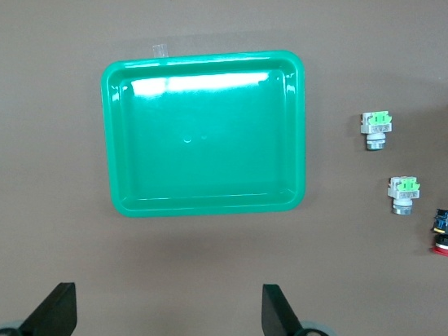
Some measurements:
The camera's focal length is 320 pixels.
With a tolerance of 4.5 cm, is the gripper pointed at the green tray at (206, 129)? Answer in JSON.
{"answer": false}
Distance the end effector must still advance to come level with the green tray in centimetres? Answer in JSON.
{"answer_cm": 39.7}
